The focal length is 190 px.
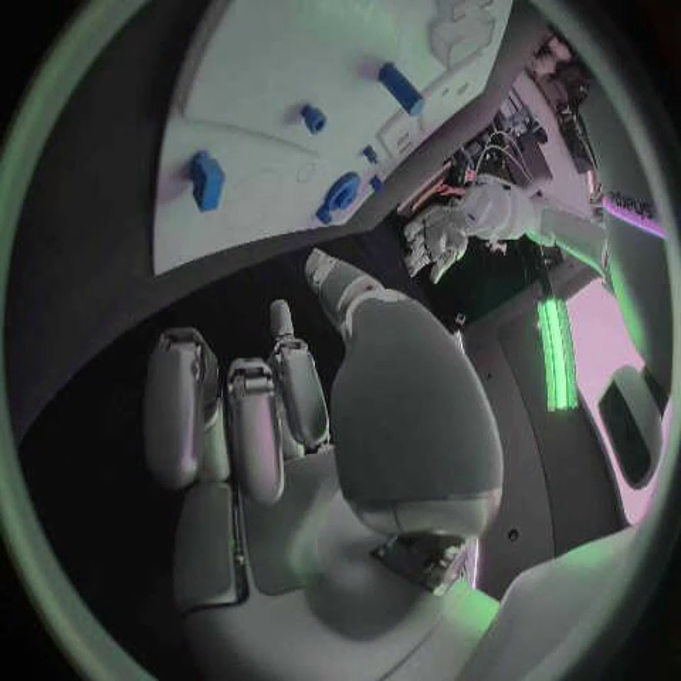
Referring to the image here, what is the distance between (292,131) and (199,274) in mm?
159

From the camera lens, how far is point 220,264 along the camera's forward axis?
0.206 m

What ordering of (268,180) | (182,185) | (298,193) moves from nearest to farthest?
(182,185) → (268,180) → (298,193)

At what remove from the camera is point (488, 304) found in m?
2.482

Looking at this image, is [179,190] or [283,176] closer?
[179,190]

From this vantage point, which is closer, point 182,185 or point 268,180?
point 182,185

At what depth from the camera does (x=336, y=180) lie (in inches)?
8.95

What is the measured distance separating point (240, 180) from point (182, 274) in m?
0.103

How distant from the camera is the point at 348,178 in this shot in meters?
0.225

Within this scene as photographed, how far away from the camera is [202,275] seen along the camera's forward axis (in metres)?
0.190

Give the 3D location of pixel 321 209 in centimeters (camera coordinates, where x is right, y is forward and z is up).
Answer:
(-2.1, 26.3, 15.8)

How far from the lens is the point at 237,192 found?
0.418 ft

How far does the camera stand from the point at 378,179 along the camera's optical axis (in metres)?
0.294

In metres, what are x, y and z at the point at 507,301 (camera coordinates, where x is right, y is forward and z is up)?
(2.675, 2.254, 0.480)

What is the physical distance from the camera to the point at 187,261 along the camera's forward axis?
0.467 ft

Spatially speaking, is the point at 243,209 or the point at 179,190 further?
the point at 243,209

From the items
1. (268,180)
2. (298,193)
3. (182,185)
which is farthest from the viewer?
(298,193)

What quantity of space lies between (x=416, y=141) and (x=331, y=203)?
18.7 cm

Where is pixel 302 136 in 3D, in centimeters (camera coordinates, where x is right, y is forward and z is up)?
(-2.6, 12.0, 13.0)

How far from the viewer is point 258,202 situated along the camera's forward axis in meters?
0.159

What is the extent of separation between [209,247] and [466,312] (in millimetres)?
3395

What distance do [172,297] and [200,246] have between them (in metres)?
0.068

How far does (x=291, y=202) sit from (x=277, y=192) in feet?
0.121
